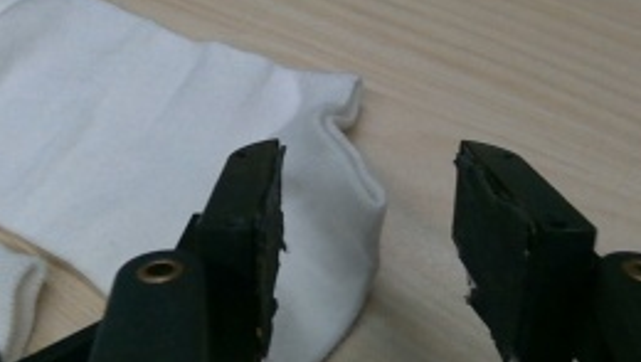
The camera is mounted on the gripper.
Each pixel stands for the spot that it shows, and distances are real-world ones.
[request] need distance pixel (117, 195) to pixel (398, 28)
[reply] 105 millimeters
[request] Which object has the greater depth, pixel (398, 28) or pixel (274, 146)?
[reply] Pixel (398, 28)
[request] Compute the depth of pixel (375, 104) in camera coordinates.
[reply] 165 millimeters
